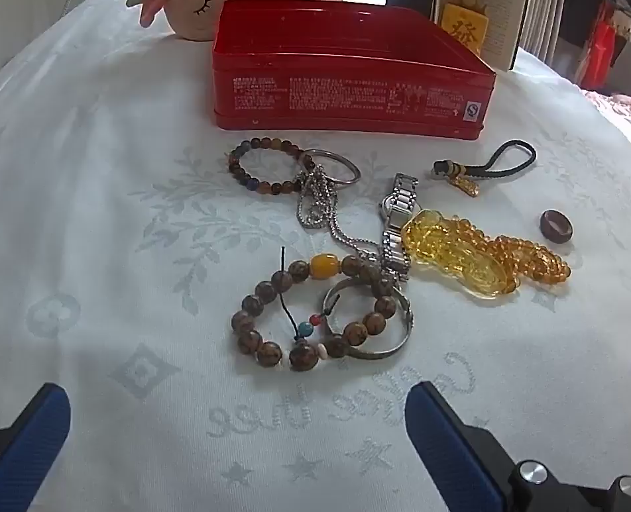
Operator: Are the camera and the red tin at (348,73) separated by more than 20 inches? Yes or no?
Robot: No.
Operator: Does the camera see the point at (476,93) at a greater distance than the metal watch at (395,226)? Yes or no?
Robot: Yes.
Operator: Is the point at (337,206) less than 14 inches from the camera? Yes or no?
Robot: Yes.
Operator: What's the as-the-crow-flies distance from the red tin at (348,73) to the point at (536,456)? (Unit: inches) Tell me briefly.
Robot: Around 11 inches.
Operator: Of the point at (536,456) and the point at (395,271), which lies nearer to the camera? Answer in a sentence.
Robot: The point at (536,456) is the nearer one.
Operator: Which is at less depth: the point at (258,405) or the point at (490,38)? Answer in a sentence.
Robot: The point at (258,405) is closer.
